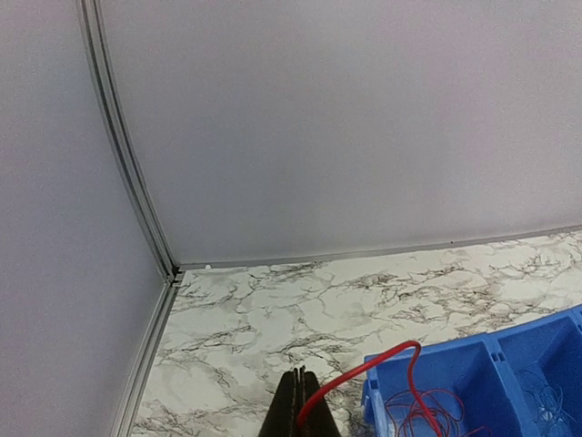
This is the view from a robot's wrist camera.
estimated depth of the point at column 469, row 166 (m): 0.53
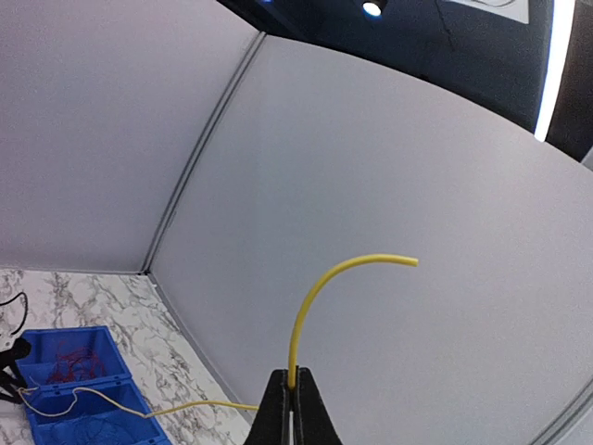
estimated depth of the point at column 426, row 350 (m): 0.55
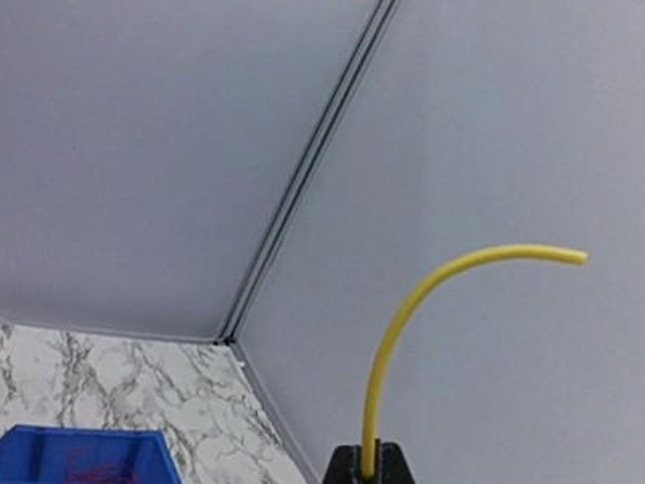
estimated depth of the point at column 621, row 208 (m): 0.59
